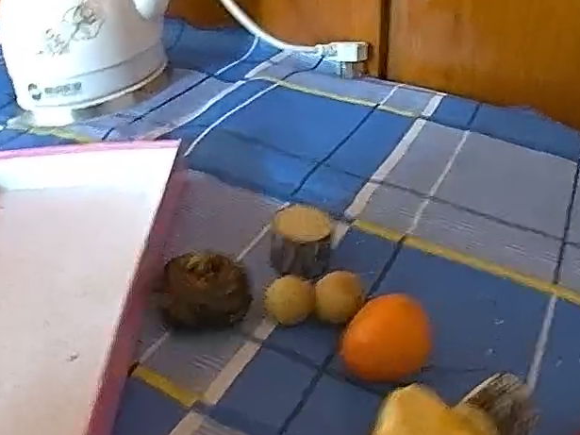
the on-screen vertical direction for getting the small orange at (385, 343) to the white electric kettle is up
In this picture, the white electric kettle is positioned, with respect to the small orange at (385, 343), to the left.
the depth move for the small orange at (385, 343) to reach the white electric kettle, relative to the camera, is farther
